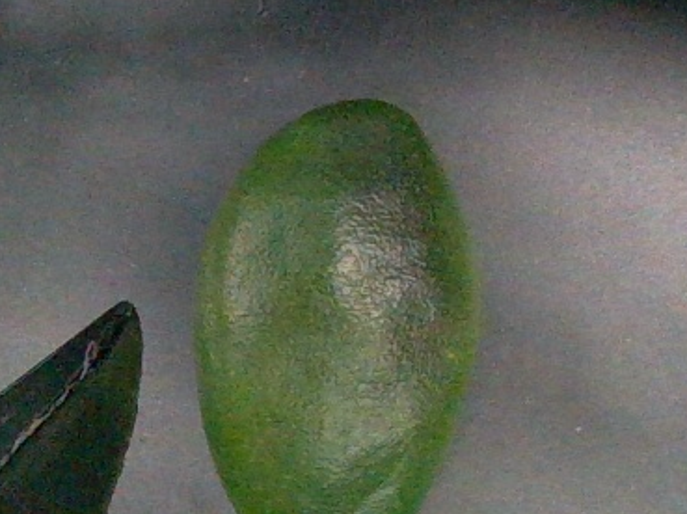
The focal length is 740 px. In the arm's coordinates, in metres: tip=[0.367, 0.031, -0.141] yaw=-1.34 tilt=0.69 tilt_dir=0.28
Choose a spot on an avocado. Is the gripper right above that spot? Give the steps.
Avocado: at (337, 349)
Going straight down, the gripper lands at: (435, 325)
Gap right in the image: about -0.016 m
Gap up in the image: about -0.004 m
Image right, in the arm's axes = (cos(yaw), sin(yaw)) = (cos(-1.34), sin(-1.34)) = (0.229, -0.973)
Image up, in the arm's axes = (-sin(yaw), cos(yaw)) = (0.973, 0.229)
Move = gap right * image right + gap up * image up = -0.016 * (0.229, -0.973) + (-0.004) * (0.973, 0.229) = (-0.008, 0.015) m
New position = tip + move = (0.367, 0.031) + (-0.008, 0.015) = (0.359, 0.046) m
Length of the move = sqrt((-0.008)^2 + 0.015^2) = 0.017 m
Lined up (within 0.02 m)? 0.017 < 0.02, so yes
